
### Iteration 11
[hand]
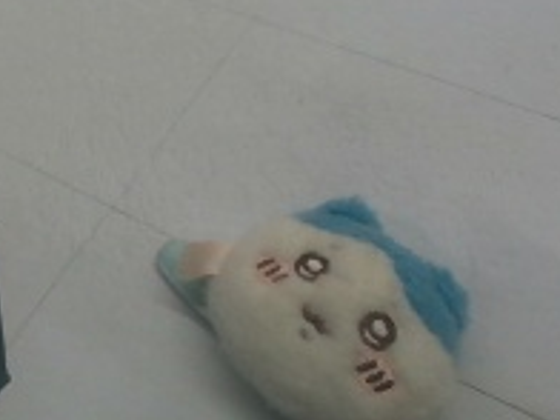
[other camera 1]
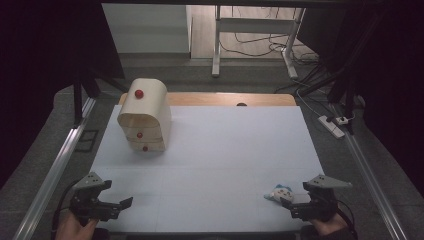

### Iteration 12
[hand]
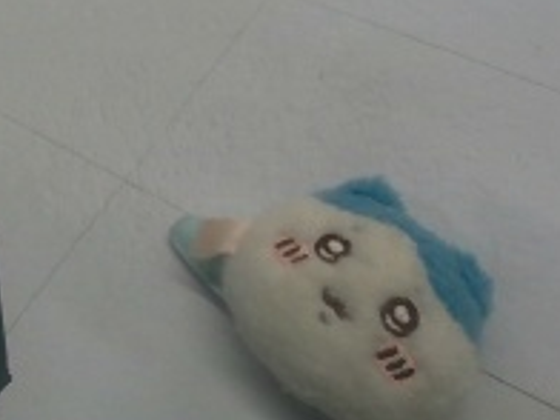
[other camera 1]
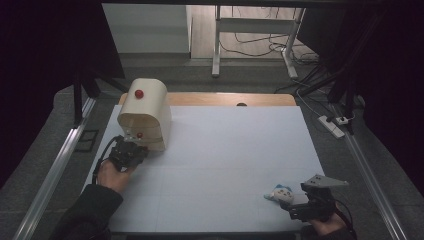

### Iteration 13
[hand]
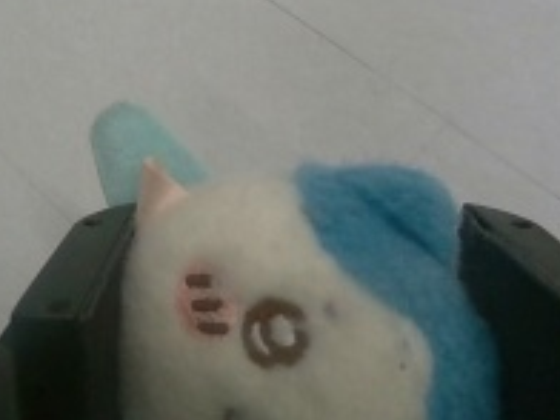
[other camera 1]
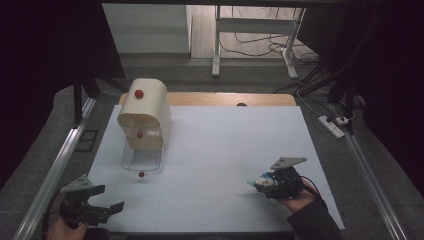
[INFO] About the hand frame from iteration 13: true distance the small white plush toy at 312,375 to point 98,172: 5.0 in
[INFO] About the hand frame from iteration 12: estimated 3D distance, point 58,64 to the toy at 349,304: 5.8 in
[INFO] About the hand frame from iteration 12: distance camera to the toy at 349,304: 5.4 in
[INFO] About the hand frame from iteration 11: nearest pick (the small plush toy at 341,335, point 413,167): The small plush toy at 341,335
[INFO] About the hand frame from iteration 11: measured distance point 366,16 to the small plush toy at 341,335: 5.5 in
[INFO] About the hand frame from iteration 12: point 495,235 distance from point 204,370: 3.6 in
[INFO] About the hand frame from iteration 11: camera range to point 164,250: 7.5 in
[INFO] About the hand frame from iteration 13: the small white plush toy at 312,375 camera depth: 2.6 in
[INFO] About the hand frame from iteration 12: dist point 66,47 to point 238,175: 3.4 in
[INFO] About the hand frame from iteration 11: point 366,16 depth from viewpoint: 9.2 in
